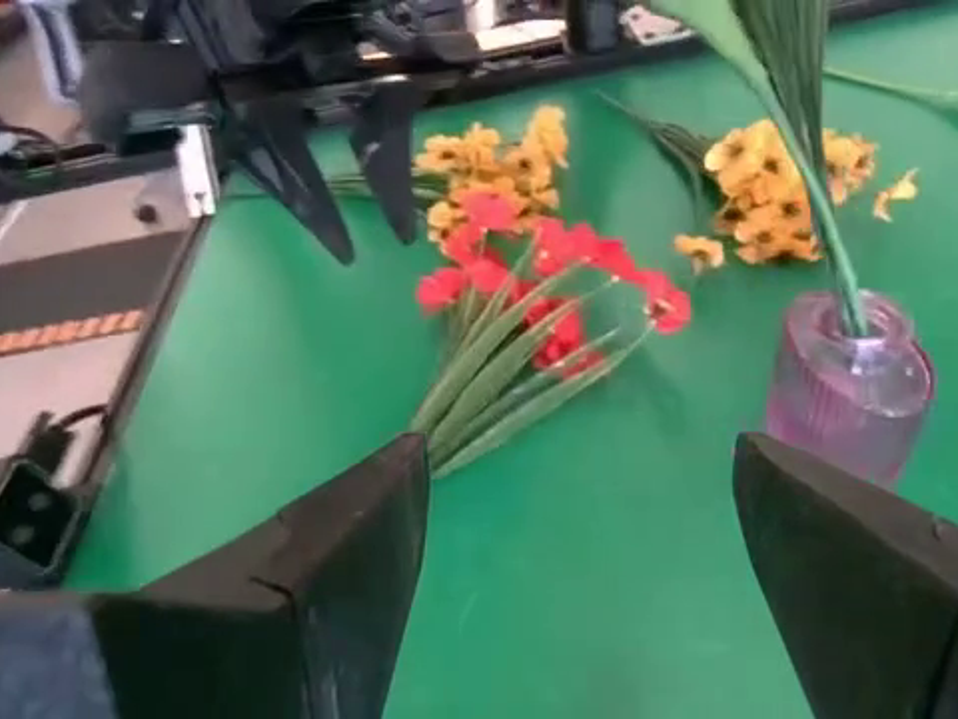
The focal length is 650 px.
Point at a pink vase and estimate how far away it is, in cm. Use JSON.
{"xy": [853, 382], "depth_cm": 23.5}
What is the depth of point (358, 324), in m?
0.41
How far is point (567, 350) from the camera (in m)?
0.35
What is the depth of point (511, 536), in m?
0.29
